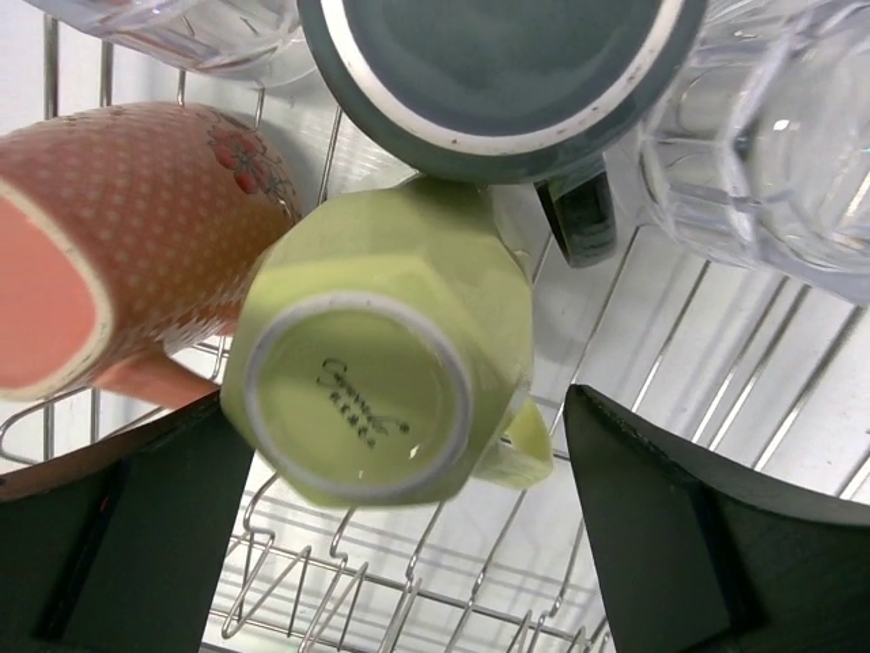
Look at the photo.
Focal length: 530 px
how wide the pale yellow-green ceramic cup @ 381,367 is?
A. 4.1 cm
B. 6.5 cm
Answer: B
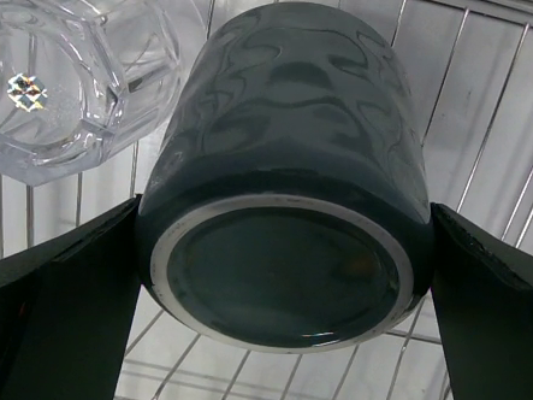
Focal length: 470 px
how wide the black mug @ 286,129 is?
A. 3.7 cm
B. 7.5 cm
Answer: B
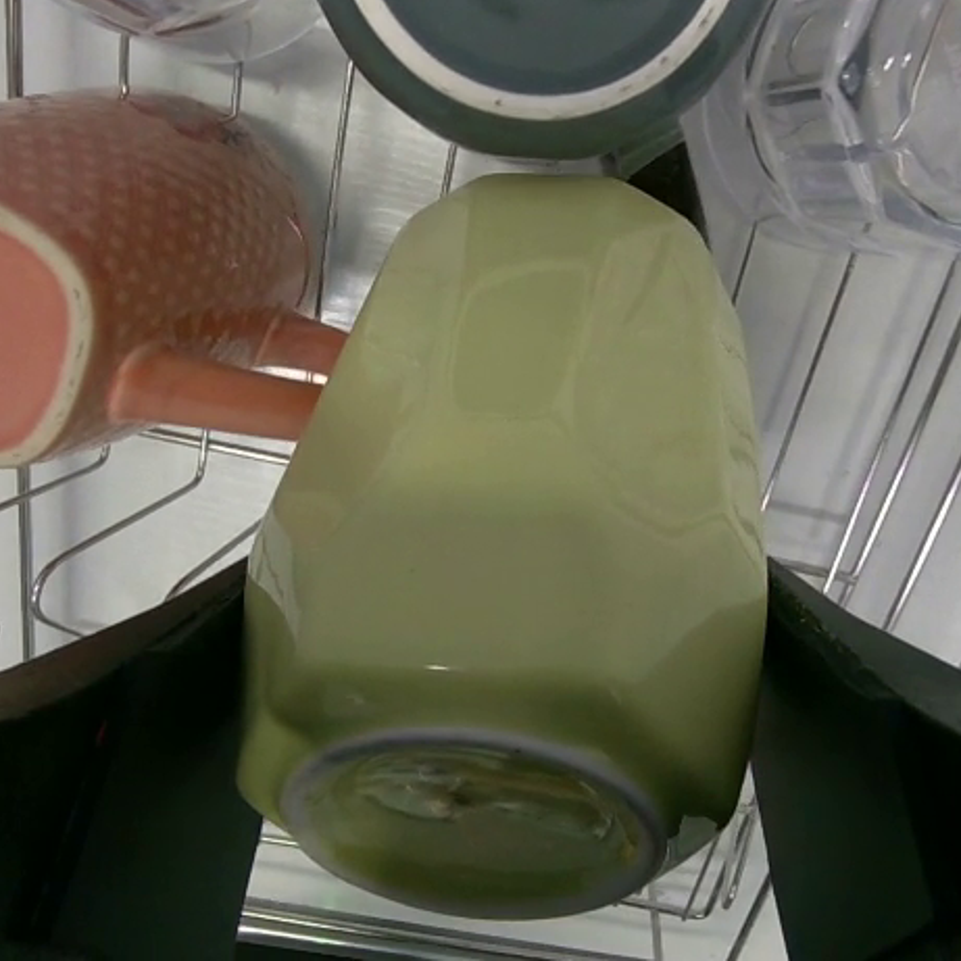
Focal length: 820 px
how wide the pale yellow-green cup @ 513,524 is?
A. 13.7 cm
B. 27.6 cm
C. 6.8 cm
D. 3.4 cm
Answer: C
